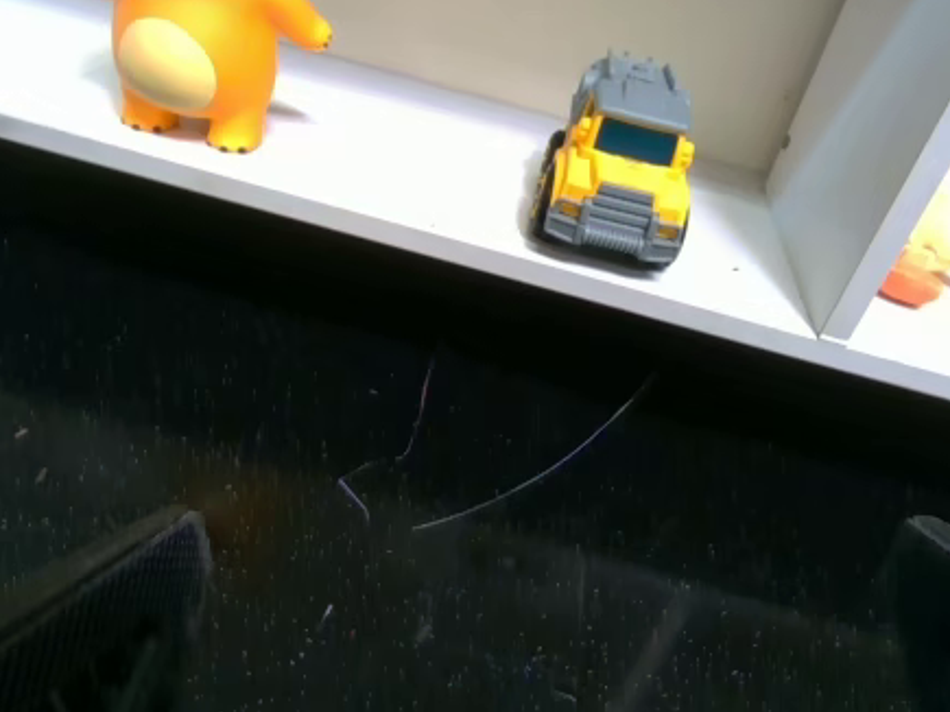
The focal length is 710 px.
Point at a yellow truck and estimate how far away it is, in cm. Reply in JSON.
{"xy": [614, 182], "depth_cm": 27.8}
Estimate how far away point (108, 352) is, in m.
0.332
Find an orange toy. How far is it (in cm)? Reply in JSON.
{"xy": [210, 3], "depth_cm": 28.6}
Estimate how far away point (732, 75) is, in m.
0.423
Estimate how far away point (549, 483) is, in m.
0.326
